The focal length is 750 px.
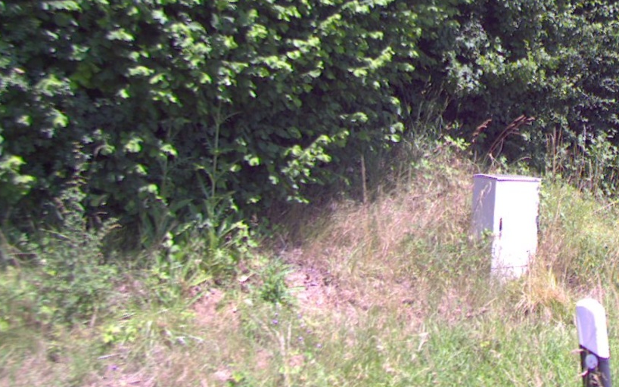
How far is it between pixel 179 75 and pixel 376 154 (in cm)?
321

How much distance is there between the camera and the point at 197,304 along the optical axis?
535 centimetres

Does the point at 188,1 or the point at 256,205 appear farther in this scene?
the point at 256,205

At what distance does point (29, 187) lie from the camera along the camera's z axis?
5.10m

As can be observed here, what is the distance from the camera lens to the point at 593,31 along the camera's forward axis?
925 cm

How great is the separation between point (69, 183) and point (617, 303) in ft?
15.9

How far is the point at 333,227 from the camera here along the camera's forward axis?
6.58 m

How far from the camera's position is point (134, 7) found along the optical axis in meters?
4.97

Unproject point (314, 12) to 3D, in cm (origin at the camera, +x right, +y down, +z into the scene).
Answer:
(6, -135, 593)

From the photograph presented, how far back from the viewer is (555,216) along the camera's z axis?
6.96m

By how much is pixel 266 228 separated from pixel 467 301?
1810 millimetres

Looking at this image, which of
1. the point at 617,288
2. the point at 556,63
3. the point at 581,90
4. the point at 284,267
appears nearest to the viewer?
the point at 284,267

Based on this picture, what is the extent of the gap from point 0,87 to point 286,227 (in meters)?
2.40

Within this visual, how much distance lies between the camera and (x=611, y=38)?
9.23m

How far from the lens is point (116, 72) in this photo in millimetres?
5256

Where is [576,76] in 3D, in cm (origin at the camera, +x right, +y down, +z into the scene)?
(342, -146, 925)

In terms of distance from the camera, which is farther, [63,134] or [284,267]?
[284,267]

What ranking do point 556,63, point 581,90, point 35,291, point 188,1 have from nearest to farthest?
point 35,291
point 188,1
point 556,63
point 581,90

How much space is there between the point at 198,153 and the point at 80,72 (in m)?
1.07

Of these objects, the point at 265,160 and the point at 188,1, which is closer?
the point at 188,1

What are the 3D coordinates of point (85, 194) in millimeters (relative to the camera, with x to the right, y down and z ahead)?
(-1582, 10, 5883)

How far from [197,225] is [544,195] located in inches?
172

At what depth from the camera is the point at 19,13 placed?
5.05 metres
